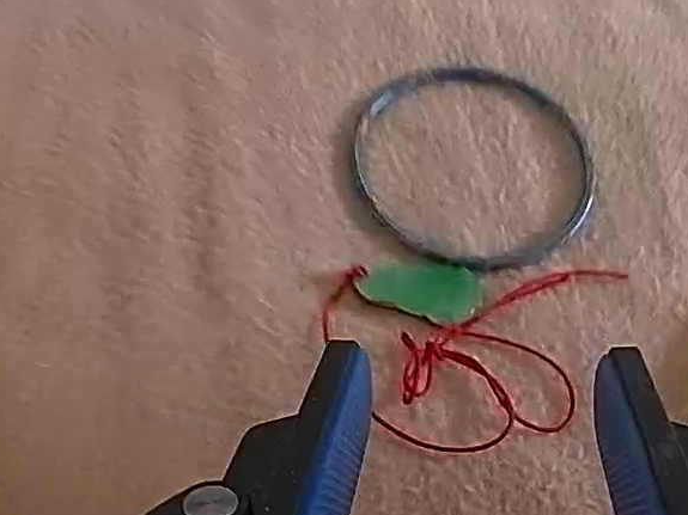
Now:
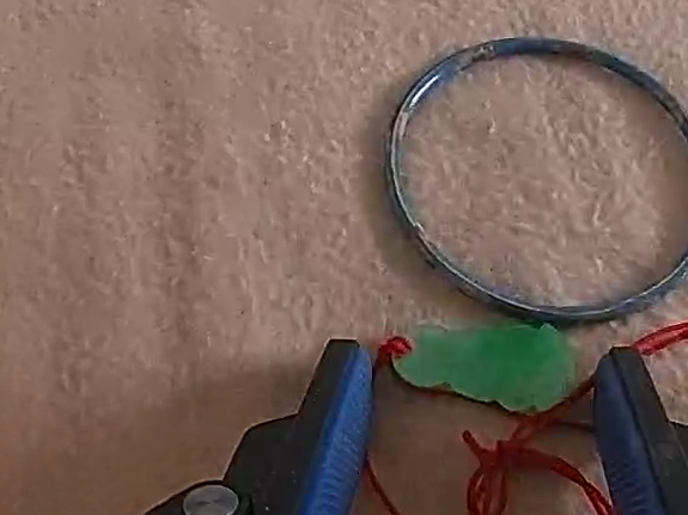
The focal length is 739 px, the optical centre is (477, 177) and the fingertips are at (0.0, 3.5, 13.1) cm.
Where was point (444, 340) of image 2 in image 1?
[390, 272]
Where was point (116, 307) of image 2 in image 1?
[154, 250]
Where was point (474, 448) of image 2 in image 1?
[408, 345]
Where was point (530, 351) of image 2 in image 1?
[451, 284]
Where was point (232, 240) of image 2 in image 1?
[240, 205]
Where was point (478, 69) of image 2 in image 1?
[420, 90]
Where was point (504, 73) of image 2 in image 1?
[440, 93]
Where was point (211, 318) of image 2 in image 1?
[225, 256]
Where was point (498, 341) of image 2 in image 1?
[428, 276]
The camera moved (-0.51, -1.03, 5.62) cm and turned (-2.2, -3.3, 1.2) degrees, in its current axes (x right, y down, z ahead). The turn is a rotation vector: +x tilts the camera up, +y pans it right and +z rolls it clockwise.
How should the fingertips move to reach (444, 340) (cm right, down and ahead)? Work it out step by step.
Match in image 1: (390, 272)
Lens distortion: small
Corrected for the turn = (390, 272) rotated by (2.2, 3.3, -1.2) degrees = (435, 244)
Shift in y = 244 - 340 = -96 px
Pixels from centre = 244 - 177 = 67 px
Depth = (focal length × move down - pixels from centre × move ahead) / shift = (739 × (-1.03) - 67 × 5.62) / (-96) = (-761.17 - 376.54) / (-96) = -1137.71 / (-96) = 11.9 cm
Right of the camera = (x - centre x) × depth / focal length = (444 - 477) × 11.9 / 739 = -0.5 cm
Down from the camera = (y - centre y) × depth / focal length = (340 - 177) × 11.9 / 739 = 2.6 cm
Offset = (right, down, depth) - fingertips = (-0.5, 2.6, 11.9) - (0.0, 3.5, 13.1) = (-0.5, -0.9, -1.2) cm
Would closing now pinch that exact spot? maybe
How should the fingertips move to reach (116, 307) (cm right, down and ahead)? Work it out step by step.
Match in image 1: (154, 250)
Lens distortion: large, but it has little effect on this depth
Corrected for the turn = (154, 250) rotated by (2.2, 3.3, -1.2) degrees = (206, 226)
Shift in x = 206 - 116 = 90 px
Pixels from centre = 206 - 477 = -271 px
Depth = (focal length × move right - pixels from centre × move ahead) / shift = (739 × (-0.51) - (-271) × 5.62) / 90 = (-376.89 - (-1523.02)) / 90 = 1146.13 / 90 = 12.7 cm
Right of the camera ≈ -6.9 cm
Down from the camera ≈ 2.5 cm
Offset = (right, down, depth) - fingertips = (-6.9, 2.5, 12.7) - (0.0, 3.5, 13.1) = (-6.9, -1.0, -0.4) cm
Would closing now pinch that exact spot? no
